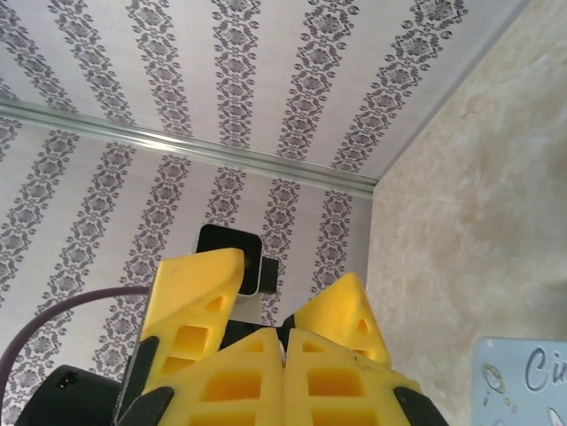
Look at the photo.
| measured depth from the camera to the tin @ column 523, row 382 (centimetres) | 19.4 |
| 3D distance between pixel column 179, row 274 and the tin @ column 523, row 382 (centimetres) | 19.9 |
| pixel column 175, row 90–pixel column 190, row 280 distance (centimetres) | 65.2 |
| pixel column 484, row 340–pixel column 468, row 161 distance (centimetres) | 27.2 |
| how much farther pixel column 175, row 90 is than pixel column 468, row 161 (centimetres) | 24.9 |
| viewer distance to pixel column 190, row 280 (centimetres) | 12.0 |
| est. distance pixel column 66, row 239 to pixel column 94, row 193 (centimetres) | 11.4 |
